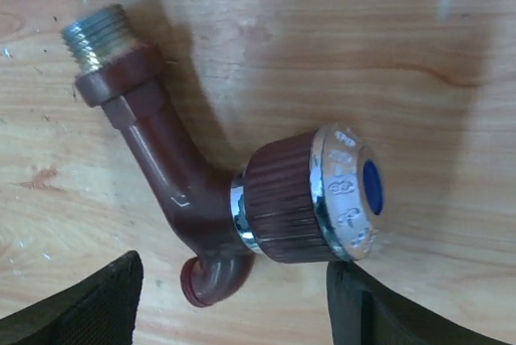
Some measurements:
**You're trying to reach the dark reddish-brown metal faucet. Move left or right? Return JSON.**
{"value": "right"}

**What depth does the camera see the dark reddish-brown metal faucet at? (in metres) A rough figure will do. Return JSON.**
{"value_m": 0.11}

